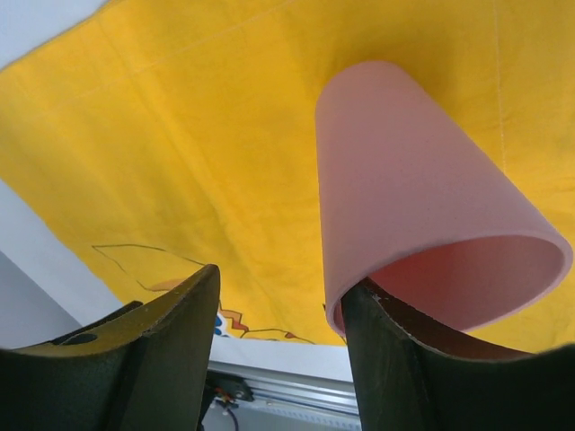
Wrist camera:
How far back from the surface at (431, 214) is the surface at (330, 417) along the optical axis? Reply in plain English. By about 46.9 centimeters.
For my depth test, please say which of the surface at (425, 233) and the surface at (38, 21) is the farther object. Reply in plain English. I think the surface at (38, 21).
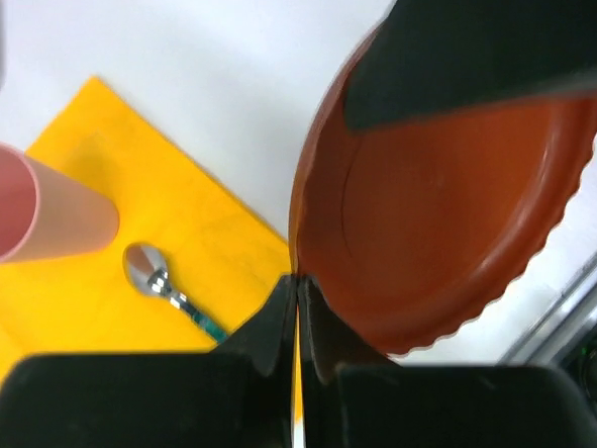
How far back from the red-brown plate at (443, 200) is the surface at (57, 276) along the optical axis? Reply in plain English. By about 20.2 centimeters.
For my depth test, please say which of the surface at (472, 202) and the surface at (93, 264) is the farther object. Reply in plain English. I think the surface at (93, 264).
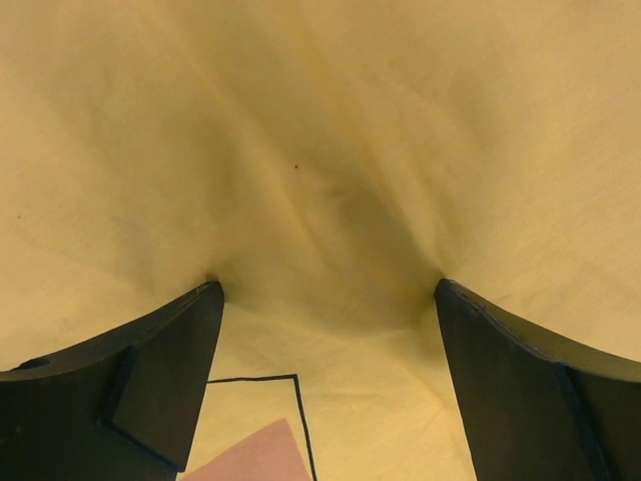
How far back from the surface at (584, 383) is the mat at (321, 131) along the optical axis? Reply in plain English. By about 6.1 centimeters.
For my depth test, please say which of the surface at (625, 363) and the surface at (478, 288) is the farther object. Reply in plain English. I think the surface at (478, 288).
